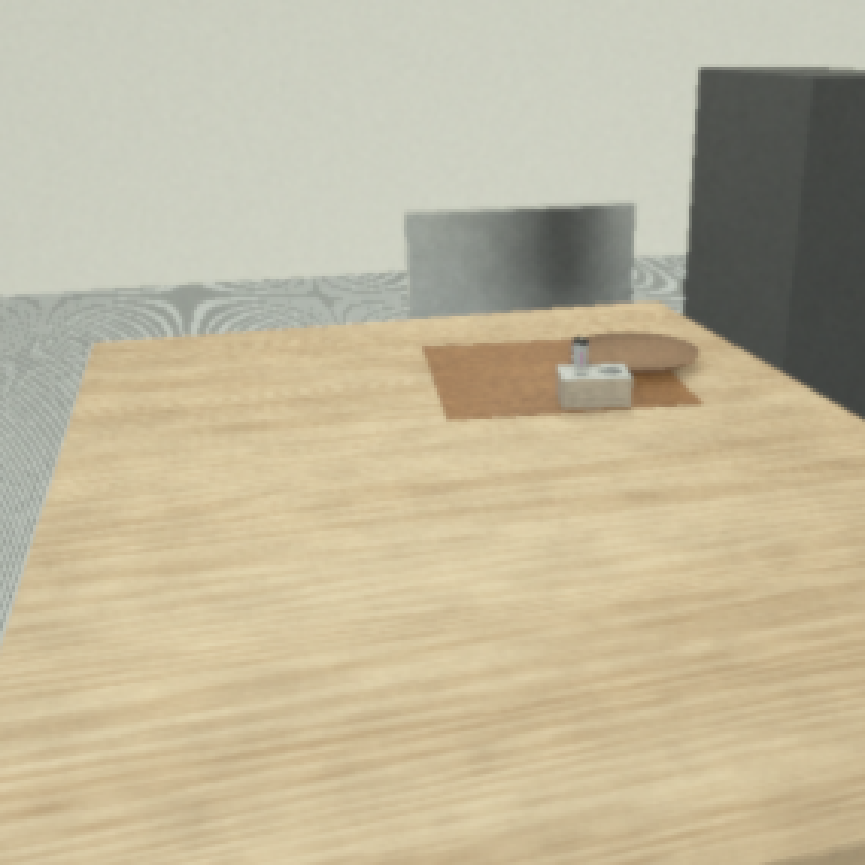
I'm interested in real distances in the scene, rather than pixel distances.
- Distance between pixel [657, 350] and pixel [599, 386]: 0.214m
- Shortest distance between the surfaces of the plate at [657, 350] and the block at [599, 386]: 0.037m
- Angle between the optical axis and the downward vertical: 69°
